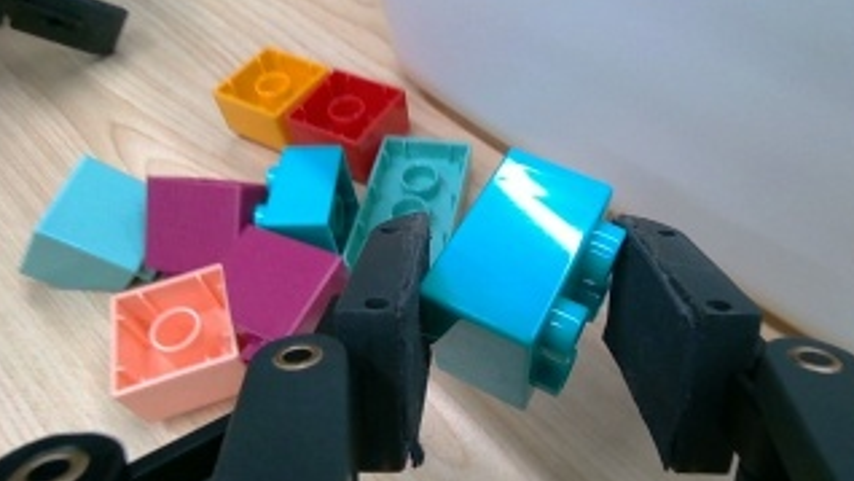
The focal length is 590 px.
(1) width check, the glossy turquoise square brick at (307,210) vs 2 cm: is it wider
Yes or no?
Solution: Yes
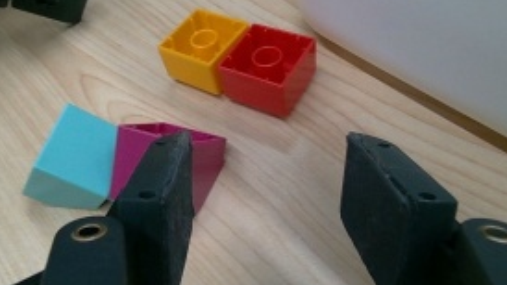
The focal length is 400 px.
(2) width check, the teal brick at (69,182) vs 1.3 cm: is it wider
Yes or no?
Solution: Yes
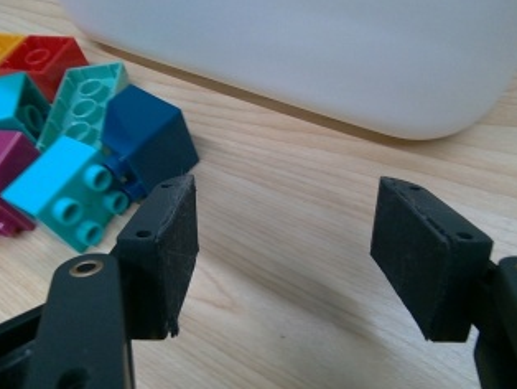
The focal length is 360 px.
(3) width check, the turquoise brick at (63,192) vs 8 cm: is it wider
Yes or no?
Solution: No
